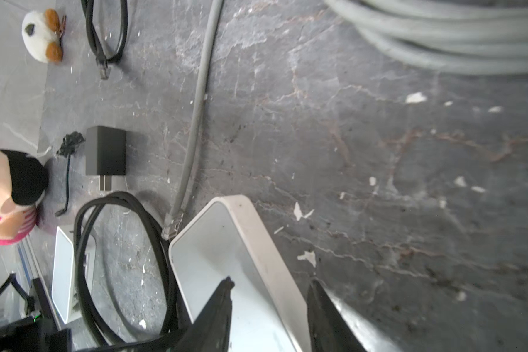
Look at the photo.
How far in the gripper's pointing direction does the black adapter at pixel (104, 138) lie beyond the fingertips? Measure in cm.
14.3

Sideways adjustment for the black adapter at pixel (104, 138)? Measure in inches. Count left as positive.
6.8

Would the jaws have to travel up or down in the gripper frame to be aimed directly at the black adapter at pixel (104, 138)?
up

